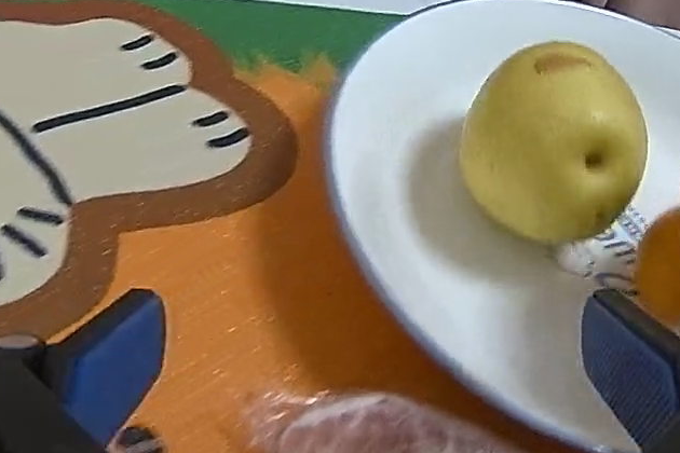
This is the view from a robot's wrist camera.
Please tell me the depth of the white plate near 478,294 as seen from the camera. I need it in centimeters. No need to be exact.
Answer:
The camera is 24 centimeters from the white plate near 478,294.
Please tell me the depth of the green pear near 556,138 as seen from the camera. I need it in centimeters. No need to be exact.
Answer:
The camera is 23 centimeters from the green pear near 556,138.
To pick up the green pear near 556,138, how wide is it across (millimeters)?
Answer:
Somewhere near 60 millimeters.
